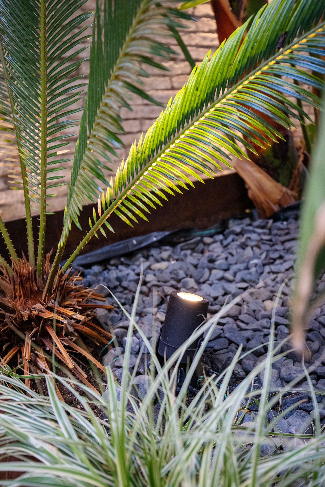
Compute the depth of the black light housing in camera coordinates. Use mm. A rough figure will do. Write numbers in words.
Six hundred sixty millimetres
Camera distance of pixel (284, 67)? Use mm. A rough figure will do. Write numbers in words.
Five hundred eighty-nine millimetres
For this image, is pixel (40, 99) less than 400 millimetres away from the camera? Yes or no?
No
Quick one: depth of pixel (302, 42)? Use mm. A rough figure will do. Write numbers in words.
Five hundred sixty-eight millimetres
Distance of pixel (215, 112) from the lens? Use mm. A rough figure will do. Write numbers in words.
Six hundred thirty-two millimetres
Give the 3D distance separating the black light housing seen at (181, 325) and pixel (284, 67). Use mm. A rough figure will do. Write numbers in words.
Three hundred seventy-nine millimetres
